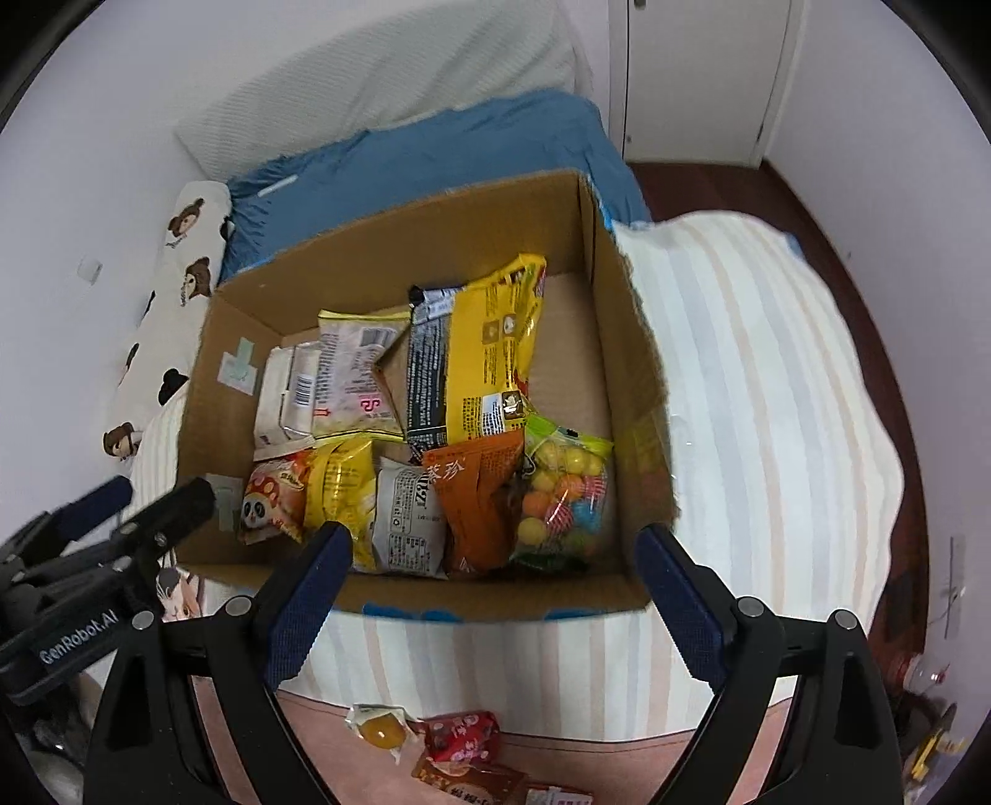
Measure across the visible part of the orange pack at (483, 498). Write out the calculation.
True size ≈ 8.2 cm
Opposite edges: (471, 440), (498, 568)
Size in pixels = √((498 − 471)² + (568 − 440)²) = 131 px
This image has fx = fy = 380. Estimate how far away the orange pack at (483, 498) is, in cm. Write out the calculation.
Depth = focal length × true size / size in pixels = 380 × 8.2 / 131 = 23.8 cm
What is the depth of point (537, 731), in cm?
22.0
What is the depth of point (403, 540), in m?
0.255
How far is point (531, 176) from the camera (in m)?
0.208
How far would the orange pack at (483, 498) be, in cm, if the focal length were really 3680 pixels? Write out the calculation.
Depth = focal length × true size / size in pixels = 3680 × 8.2 / 131 = 230.4 cm
